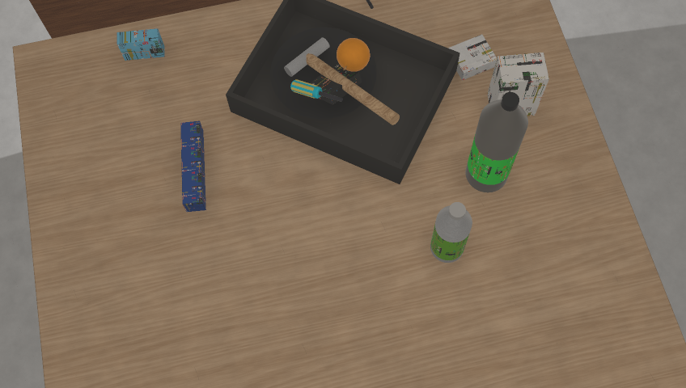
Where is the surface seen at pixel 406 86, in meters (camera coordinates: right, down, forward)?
(0.138, -0.233, 1.860)

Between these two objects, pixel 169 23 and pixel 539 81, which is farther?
pixel 169 23

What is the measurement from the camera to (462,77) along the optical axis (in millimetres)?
1857

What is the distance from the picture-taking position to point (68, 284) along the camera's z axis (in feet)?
5.584

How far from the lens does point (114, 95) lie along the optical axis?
73.56 inches

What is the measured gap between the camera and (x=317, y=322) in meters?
1.662

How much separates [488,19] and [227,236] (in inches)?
29.97

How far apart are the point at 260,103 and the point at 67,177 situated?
17.05 inches

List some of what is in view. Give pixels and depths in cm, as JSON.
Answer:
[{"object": "hammer", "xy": [339, 78], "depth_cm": 179.6}, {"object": "box", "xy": [141, 44], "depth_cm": 185.3}]

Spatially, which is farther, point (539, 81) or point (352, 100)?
point (352, 100)

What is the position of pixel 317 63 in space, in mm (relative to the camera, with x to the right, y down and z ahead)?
(-55, -280, 1834)

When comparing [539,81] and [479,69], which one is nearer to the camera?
[539,81]

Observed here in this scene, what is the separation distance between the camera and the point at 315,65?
1.837 metres

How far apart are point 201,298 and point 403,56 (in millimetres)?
687

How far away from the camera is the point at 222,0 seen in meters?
2.401

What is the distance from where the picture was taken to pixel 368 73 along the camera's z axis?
1855mm

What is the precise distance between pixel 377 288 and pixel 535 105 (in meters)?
0.511

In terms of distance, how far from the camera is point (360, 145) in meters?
1.806
